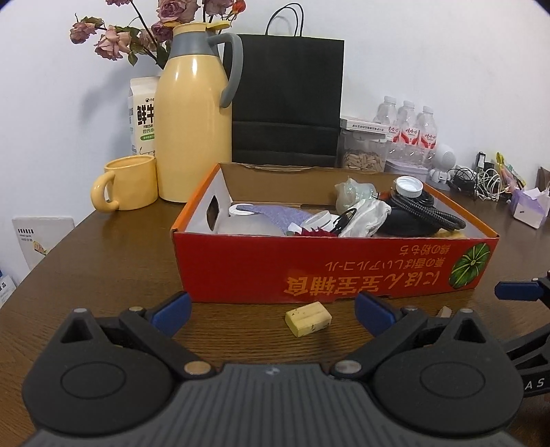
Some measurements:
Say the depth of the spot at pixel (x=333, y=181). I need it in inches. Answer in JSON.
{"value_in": 15.8}
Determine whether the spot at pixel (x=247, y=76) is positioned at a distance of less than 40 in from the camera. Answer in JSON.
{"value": true}
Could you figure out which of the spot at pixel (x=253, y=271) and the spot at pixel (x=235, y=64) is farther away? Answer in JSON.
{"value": "spot at pixel (x=235, y=64)"}
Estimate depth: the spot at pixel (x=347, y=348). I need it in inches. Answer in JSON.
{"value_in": 7.0}
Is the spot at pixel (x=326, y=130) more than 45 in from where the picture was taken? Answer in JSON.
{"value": false}
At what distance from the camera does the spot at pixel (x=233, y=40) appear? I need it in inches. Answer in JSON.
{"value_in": 12.1}
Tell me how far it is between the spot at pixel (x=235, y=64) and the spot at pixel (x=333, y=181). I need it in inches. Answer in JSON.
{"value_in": 9.6}
